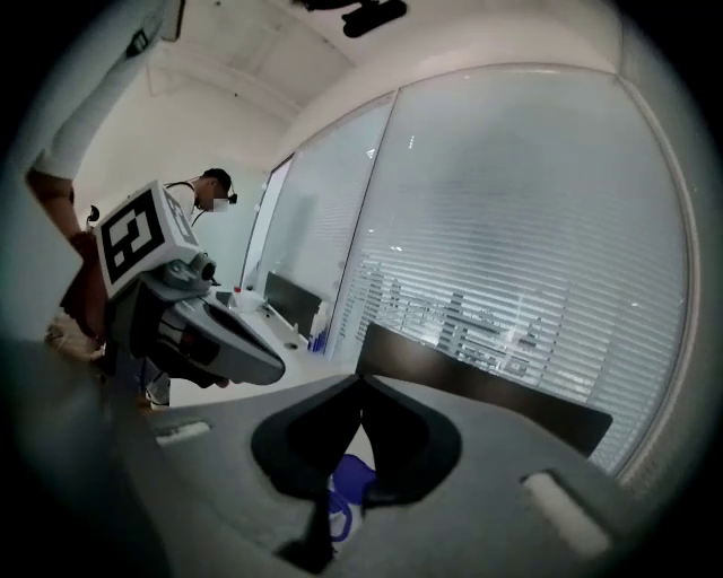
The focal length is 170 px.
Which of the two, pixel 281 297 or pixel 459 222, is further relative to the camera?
pixel 281 297

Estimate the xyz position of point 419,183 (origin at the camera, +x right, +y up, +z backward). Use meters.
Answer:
(0.224, 0.408, -0.591)

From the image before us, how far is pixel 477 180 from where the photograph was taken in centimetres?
44.3

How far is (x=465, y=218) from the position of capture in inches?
18.12

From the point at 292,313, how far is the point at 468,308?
2.870 ft

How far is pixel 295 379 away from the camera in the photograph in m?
0.52

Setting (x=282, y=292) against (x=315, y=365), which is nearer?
(x=315, y=365)

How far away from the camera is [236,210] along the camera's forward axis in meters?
1.87

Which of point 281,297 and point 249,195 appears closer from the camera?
point 281,297

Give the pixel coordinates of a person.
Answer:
(208, 196)

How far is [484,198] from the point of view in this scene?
426 mm

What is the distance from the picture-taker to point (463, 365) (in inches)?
14.91

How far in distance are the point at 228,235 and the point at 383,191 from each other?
7.270 feet

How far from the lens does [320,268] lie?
900 millimetres

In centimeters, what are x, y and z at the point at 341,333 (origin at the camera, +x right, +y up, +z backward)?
(-9.1, -20.3, -72.8)

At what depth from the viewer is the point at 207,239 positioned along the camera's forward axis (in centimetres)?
172.9

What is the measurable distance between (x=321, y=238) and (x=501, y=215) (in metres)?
0.84

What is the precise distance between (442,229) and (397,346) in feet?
1.32
